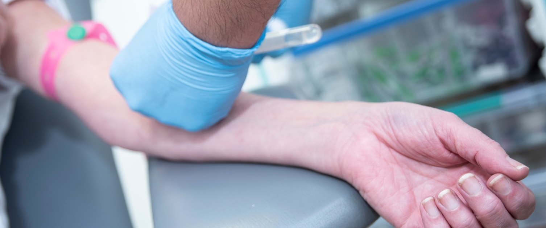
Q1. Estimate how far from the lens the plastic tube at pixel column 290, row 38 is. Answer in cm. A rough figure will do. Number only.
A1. 39

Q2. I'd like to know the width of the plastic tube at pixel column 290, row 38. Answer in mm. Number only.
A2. 18

